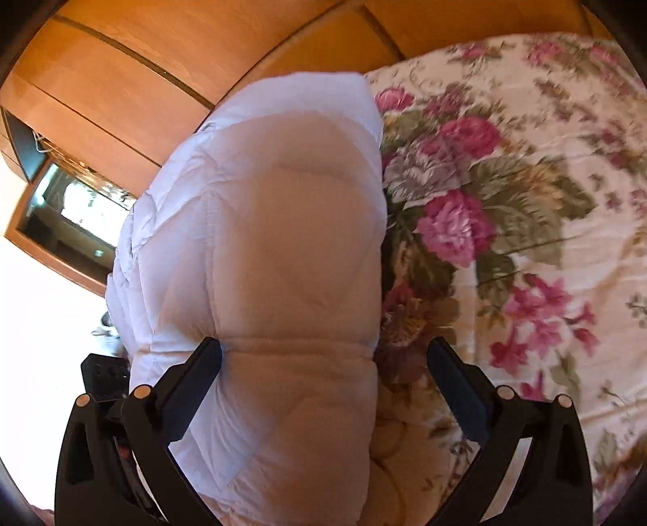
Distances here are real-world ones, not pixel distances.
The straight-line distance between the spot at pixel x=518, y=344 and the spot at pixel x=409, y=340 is 6 cm.
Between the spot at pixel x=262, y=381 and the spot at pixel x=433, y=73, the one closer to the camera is the spot at pixel x=262, y=381.
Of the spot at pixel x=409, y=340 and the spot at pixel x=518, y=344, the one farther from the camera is the spot at pixel x=409, y=340.
